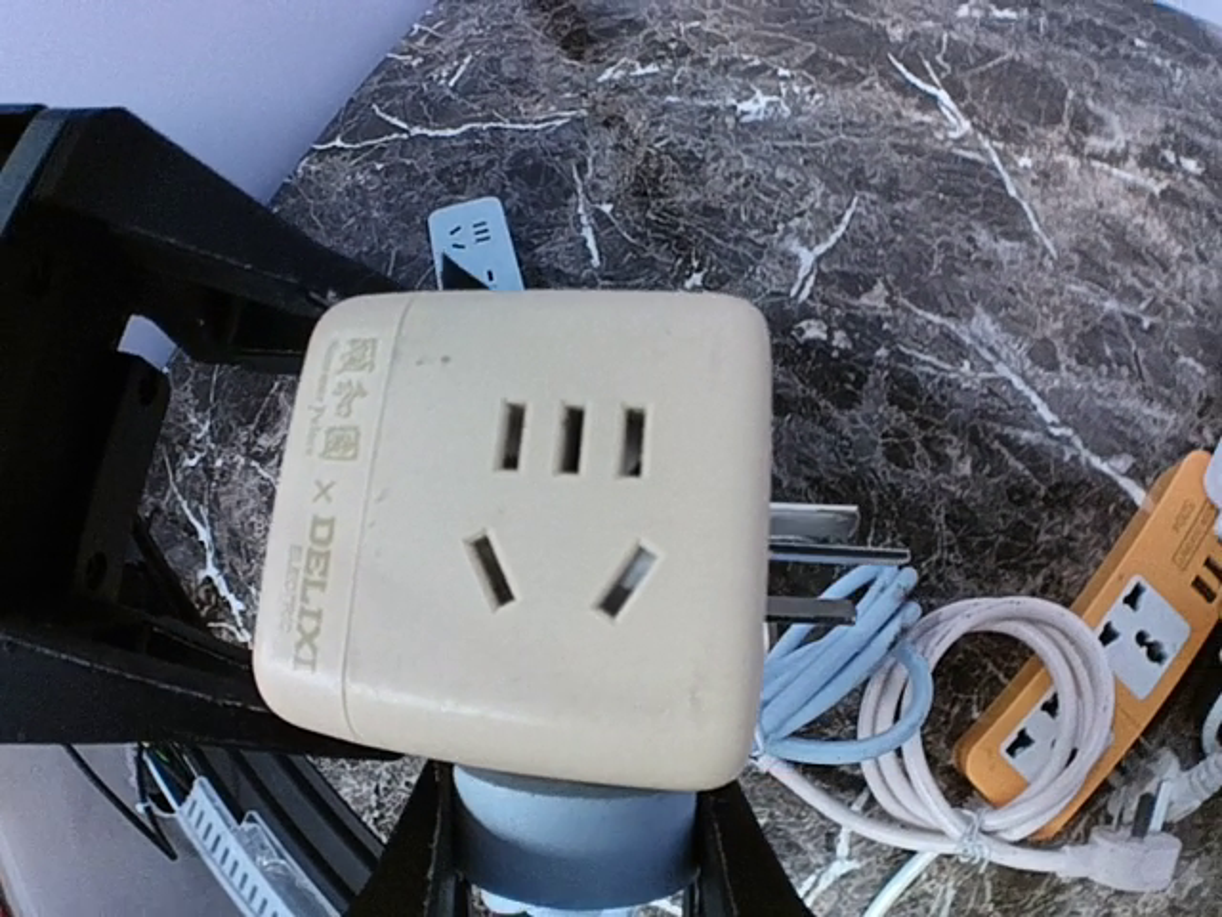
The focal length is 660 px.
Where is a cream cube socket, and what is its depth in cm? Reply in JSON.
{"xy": [516, 572], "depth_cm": 6.4}
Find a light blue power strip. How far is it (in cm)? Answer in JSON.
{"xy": [489, 266], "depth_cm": 34.1}
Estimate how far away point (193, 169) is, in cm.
8.1
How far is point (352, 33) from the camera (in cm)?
51.4
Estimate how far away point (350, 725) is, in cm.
6.4
